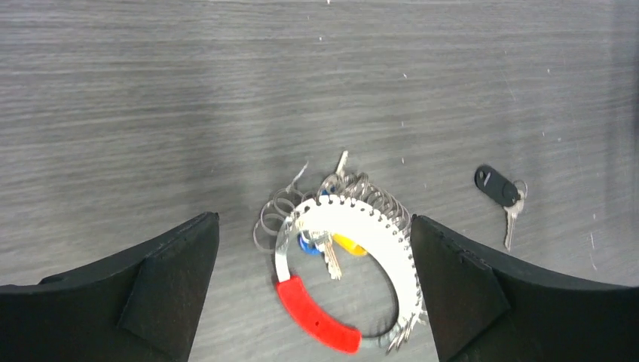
> what depth is point 513,160 at
[A] 19 inches
[B] 11 inches
B
> Would you say point 369,222 is behind point 570,115, depth-wise, from the camera's view?
[A] Yes
[B] No
B
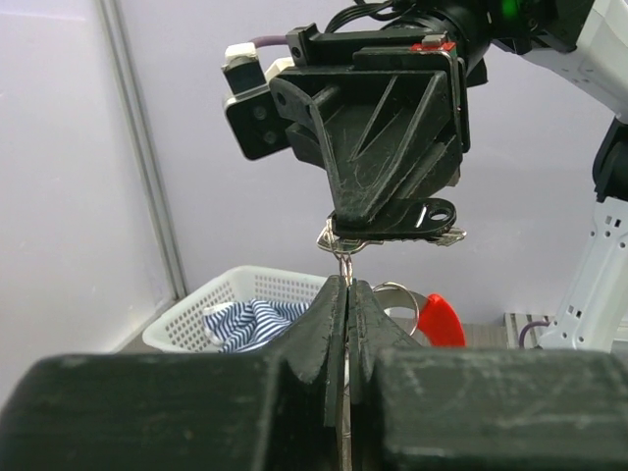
> what depth is point 136,97 at
[A] 72 inches
[B] 34 inches
[C] 152 inches
[D] 16 inches
B
> Would you say point 507,194 is behind point 246,426, depth-wise, from the camera's view?
[A] Yes
[B] No
A
